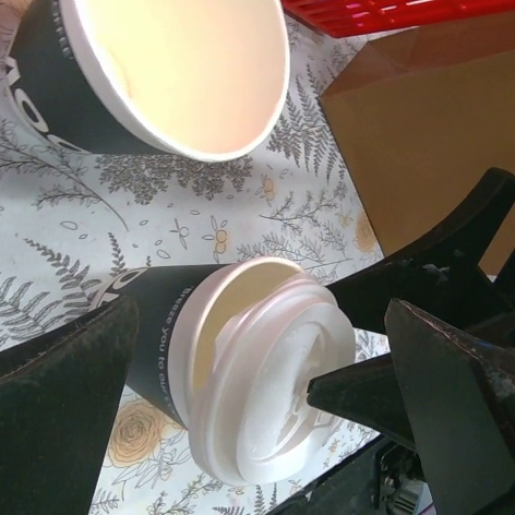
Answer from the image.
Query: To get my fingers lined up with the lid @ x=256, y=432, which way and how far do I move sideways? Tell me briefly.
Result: 2mm left to line up with the lid.
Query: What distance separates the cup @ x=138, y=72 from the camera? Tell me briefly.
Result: 220mm or so.
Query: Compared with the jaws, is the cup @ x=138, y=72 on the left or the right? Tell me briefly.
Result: Confirmed: left.
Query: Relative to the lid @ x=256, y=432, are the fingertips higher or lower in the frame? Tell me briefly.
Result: The fingertips are higher in the frame.
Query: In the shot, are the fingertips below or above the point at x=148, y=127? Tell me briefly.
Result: The fingertips appear below the point at x=148, y=127 in the shot.
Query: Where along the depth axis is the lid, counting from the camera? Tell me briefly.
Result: About 151mm.
